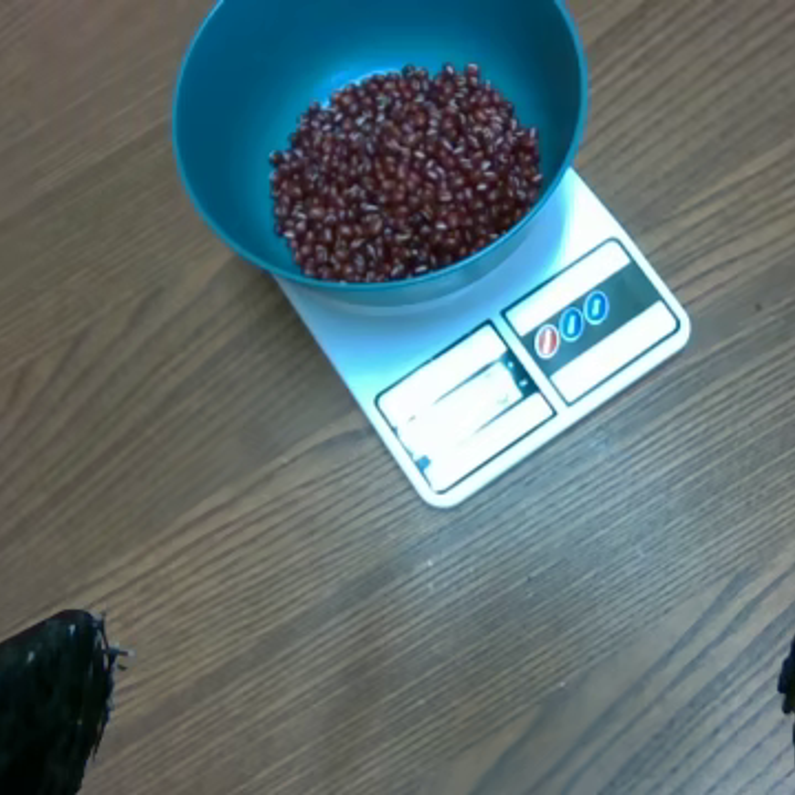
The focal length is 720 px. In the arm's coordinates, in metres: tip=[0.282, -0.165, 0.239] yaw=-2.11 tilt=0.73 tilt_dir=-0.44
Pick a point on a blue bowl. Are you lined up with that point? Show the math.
Blue bowl: at (281, 51)
Where the gripper would land if lowered straight down: (500, 613)
Gap right in the picture ≈ -0.098 m
Gap up in the picture ≈ 0.252 m
Picture right, in the arm's axes = (cos(yaw), sin(yaw)) = (cos(-2.11), sin(-2.11)) = (-0.513, -0.858)
Picture up, in the arm's axes = (-sin(yaw), cos(yaw)) = (0.858, -0.513)
Move = gap right · picture right + gap up · picture up = -0.098 · (-0.513, -0.858) + 0.252 · (0.858, -0.513) = (0.266, -0.045) m
New position = tip + move = (0.282, -0.165) + (0.266, -0.045) = (0.548, -0.210) m
Distance to move = √(0.266² + (-0.045)²) = 0.270 m
Lined up (within 0.02 m)? 0.270 ≥ 0.02, so no
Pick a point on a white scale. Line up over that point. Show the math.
White scale: at (478, 367)
Where the gripper would land if lowered straight down: (500, 613)
Gap right in the picture ≈ -0.009 m
Gap up in the picture ≈ 0.112 m
Picture right, in the arm's axes = (cos(yaw), sin(yaw)) = (cos(-2.11), sin(-2.11)) = (-0.513, -0.858)
Picture up, in the arm's axes = (-sin(yaw), cos(yaw)) = (0.858, -0.513)
Move = gap right · picture right + gap up · picture up = -0.009 · (-0.513, -0.858) + 0.112 · (0.858, -0.513) = (0.101, -0.050) m
New position = tip + move = (0.282, -0.165) + (0.101, -0.050) = (0.383, -0.215) m
Distance to move = √(0.101² + (-0.050)²) = 0.113 m
Already lined up (within 0.02 m)? 0.113 ≥ 0.02, so no
